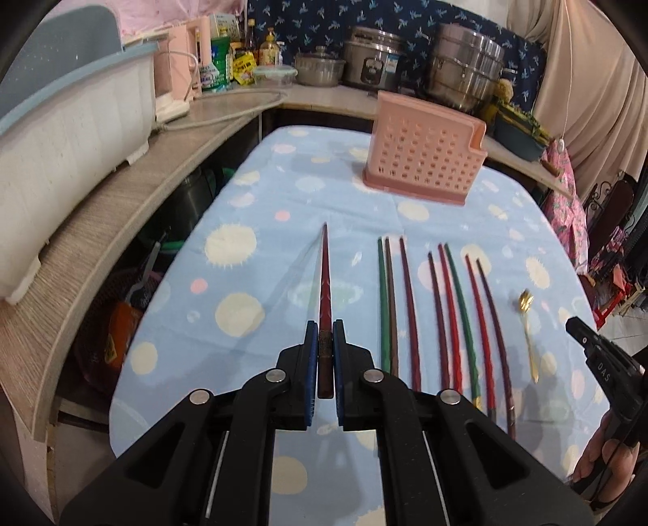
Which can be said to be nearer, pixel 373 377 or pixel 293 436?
pixel 373 377

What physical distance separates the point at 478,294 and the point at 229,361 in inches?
11.02

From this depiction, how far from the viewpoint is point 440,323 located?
0.233m

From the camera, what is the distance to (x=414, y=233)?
31.7cm

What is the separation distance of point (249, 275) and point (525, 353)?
1.101 ft

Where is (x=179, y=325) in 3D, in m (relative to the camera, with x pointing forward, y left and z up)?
(0.206, 0.140, -0.061)

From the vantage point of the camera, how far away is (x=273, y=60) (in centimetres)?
75.5

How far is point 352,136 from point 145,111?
1.407 ft

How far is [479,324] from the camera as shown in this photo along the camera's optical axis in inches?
9.29

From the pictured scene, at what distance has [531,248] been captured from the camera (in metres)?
0.333

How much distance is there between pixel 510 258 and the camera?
30.9 centimetres

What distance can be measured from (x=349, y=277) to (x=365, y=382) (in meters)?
0.194

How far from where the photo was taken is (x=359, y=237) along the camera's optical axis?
302mm

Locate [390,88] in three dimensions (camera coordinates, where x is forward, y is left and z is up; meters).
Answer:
(0.752, -0.249, 0.661)

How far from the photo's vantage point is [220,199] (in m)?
0.327

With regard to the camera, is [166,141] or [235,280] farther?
[166,141]

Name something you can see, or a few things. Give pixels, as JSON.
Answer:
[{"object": "dark red chopstick", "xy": [324, 276]}]

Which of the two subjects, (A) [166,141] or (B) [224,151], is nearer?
(A) [166,141]
